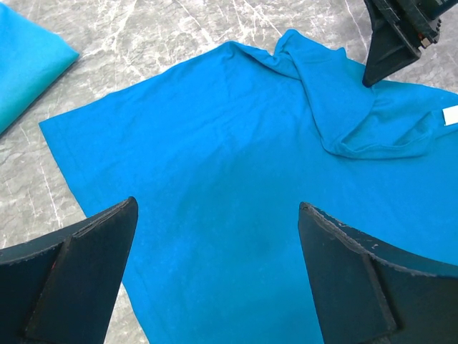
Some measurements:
> What is the projected distance from the fingertips to the cloth near (244, 132) along the approach direction? (in centimetres)
approximately 20.6 centimeters
> Which way must you shift to be aligned with the cloth near (244, 132): left or right?
right
> Quick one: lateral offset from the jaws to the small white label? (in centimetres)
right: 33.0 centimeters
> How far should the end effector advance along its axis to be level with the small white label? (in centimetres)
approximately 25.1 centimeters
